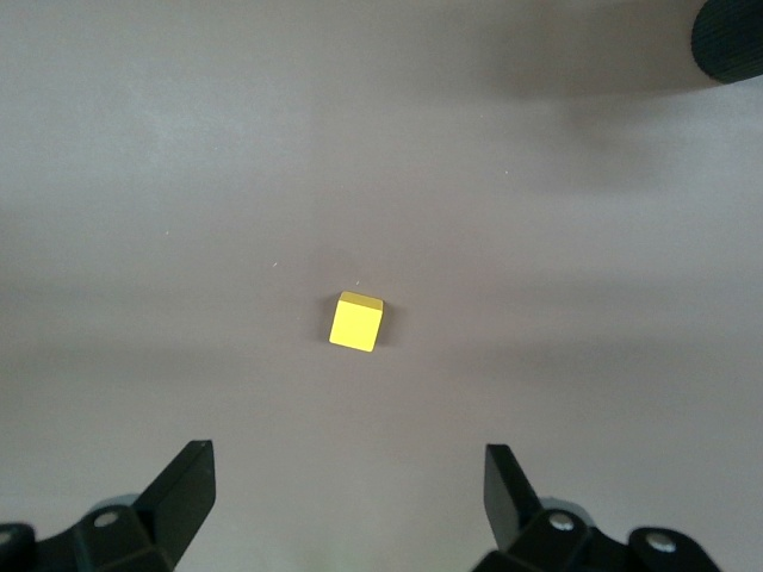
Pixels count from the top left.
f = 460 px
In this image, is the yellow block at pixel (x=359, y=312) narrower than 2 centimetres? (Y/N)
N
